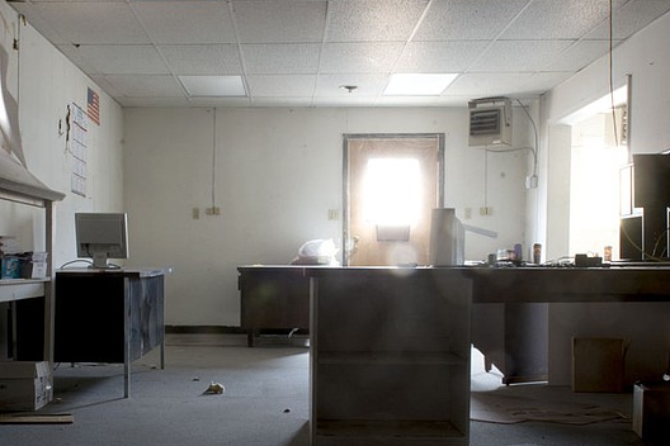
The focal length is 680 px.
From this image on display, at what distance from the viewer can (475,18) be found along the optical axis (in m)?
5.09

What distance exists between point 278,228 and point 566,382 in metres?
3.77

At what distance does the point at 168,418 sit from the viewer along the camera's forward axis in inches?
131

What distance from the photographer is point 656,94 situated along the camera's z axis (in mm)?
5203

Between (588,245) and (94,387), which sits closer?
(94,387)

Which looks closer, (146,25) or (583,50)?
(146,25)

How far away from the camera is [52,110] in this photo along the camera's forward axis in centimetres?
512

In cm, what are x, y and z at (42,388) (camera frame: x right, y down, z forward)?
(-159, 90, 344)

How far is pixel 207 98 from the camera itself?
7175 millimetres

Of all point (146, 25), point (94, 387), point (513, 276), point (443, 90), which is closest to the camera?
point (513, 276)

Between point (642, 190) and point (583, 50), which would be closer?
point (642, 190)

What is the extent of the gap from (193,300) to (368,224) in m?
2.13

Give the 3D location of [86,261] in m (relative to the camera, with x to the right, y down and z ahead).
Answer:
(-2.10, 0.33, 5.52)

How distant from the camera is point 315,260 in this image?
6.96 metres

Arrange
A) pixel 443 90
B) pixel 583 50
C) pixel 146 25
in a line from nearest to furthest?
pixel 146 25
pixel 583 50
pixel 443 90

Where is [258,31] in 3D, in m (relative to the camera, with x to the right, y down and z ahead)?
(-0.60, -1.39, 5.18)

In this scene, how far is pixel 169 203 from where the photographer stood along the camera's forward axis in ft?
24.5

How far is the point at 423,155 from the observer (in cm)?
785

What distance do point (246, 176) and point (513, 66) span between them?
288cm

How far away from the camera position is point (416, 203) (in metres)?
7.79

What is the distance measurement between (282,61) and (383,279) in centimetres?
370

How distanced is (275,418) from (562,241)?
4442 millimetres

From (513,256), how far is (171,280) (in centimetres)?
511
